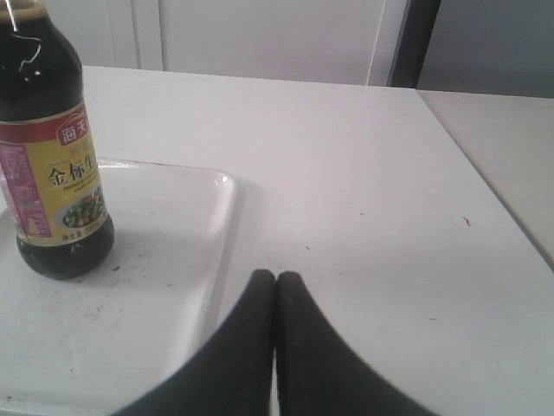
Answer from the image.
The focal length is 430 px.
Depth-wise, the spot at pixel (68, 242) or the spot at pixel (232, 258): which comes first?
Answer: The spot at pixel (68, 242) is nearer.
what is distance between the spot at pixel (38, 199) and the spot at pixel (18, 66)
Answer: Around 87 millimetres, point to point.
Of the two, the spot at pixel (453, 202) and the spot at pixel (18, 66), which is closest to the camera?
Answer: The spot at pixel (18, 66), I think.
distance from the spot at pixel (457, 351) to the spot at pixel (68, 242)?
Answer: Estimated: 283 millimetres.
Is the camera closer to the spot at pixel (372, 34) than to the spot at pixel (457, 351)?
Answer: No
